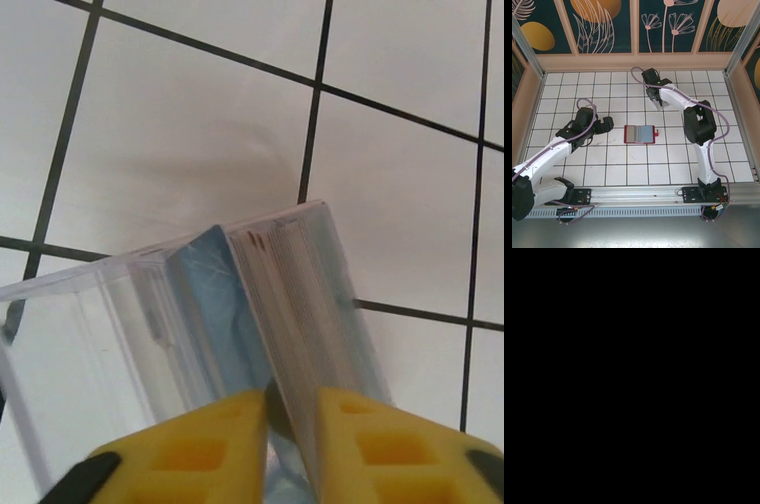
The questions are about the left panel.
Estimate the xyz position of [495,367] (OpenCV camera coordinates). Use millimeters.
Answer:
(127, 60, 206)

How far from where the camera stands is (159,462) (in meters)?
0.065

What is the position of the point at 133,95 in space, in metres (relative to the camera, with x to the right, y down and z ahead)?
(-0.048, -0.064, 0.174)

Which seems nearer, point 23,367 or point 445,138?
point 23,367

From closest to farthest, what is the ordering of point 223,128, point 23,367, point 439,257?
point 23,367 → point 223,128 → point 439,257

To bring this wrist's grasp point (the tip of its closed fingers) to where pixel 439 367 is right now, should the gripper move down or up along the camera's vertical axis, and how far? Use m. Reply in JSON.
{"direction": "down", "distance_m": 0.022}

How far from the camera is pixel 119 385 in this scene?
0.159 meters

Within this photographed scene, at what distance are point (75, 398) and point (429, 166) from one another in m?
0.193

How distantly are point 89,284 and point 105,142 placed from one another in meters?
0.056

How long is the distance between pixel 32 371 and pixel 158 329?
0.045 meters

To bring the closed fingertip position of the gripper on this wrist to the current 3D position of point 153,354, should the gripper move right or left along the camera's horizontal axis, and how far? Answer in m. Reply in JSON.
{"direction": "left", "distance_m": 0.047}

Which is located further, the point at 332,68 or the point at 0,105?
the point at 332,68

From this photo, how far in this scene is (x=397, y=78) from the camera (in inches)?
8.28

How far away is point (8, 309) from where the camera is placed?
152mm

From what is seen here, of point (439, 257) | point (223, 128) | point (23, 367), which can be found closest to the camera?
point (23, 367)

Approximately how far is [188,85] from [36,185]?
0.073 m

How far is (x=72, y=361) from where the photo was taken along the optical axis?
156 millimetres

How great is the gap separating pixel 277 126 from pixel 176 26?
6.0 cm

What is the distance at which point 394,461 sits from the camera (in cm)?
7.0

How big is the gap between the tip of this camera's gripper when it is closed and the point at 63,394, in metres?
0.100

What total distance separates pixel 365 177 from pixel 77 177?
127 mm

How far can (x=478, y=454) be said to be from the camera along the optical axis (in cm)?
5.9

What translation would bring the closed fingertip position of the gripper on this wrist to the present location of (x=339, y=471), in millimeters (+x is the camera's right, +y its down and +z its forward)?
(4, -4, -34)

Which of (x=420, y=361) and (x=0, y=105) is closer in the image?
(x=0, y=105)

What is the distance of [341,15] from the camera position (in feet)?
0.675

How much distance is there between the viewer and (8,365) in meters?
0.150

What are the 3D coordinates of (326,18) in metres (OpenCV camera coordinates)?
(0.037, -0.116, 0.203)
